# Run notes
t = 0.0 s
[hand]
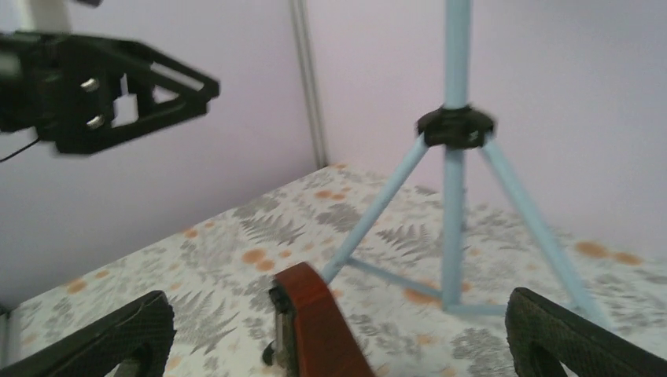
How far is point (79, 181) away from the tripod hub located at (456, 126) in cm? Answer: 65.7 cm
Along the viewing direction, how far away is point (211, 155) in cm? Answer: 75.4 cm
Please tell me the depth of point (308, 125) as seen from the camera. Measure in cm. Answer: 90.9 cm
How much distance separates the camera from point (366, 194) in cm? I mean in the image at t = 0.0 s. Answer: 74.0 cm
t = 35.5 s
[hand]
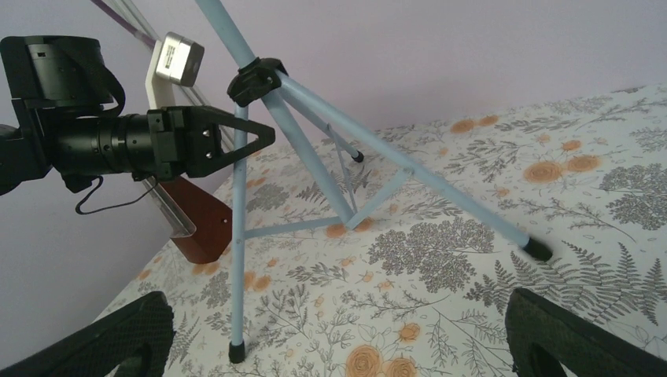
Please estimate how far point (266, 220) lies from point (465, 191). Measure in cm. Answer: 36.2 cm
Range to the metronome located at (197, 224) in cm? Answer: 59.8 cm
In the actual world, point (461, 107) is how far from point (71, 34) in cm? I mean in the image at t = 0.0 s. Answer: 26.4 cm
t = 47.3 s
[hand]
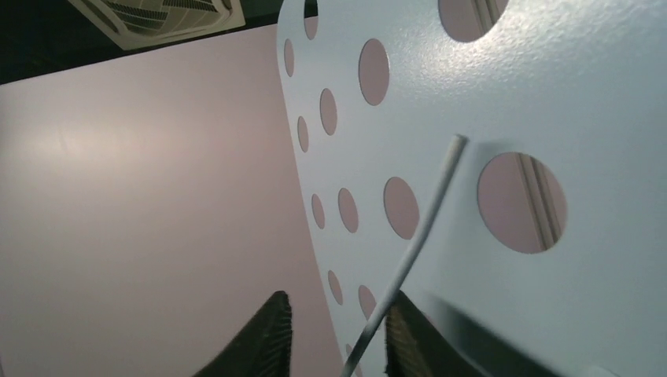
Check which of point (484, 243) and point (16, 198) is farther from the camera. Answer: point (16, 198)
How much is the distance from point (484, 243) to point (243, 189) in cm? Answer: 56.6 cm
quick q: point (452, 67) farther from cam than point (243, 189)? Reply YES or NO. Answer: NO
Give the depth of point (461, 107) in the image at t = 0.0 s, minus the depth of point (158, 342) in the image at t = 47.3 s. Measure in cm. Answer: -30.4 cm
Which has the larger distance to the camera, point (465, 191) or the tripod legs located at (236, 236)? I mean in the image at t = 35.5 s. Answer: point (465, 191)
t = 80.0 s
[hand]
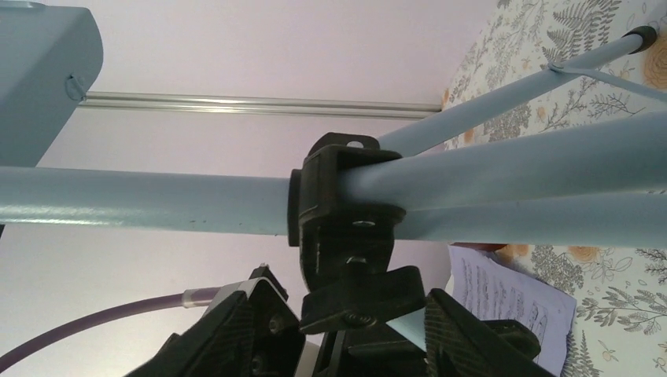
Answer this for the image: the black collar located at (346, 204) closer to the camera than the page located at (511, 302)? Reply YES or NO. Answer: YES
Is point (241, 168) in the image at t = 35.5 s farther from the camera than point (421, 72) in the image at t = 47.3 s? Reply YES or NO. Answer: YES
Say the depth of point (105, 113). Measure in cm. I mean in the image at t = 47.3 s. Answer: 58.9 cm
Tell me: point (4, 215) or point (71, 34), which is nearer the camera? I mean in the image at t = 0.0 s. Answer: point (71, 34)
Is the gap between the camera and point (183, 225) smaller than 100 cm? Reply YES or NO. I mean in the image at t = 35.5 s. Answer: YES
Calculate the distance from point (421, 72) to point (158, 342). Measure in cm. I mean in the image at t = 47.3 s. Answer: 66.1 cm
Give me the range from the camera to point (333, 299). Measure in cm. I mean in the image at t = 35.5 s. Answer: 41.4 cm
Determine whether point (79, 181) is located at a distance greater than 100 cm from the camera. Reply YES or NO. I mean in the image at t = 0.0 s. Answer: NO
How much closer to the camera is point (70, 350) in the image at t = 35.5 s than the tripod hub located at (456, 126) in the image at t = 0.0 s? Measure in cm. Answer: 20.7 cm
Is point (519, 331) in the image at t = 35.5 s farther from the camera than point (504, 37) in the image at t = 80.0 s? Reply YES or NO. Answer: NO
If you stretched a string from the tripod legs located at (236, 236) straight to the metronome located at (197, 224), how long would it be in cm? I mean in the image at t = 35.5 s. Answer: 26.2 cm
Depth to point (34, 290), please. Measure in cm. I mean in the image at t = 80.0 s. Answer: 70.1 cm
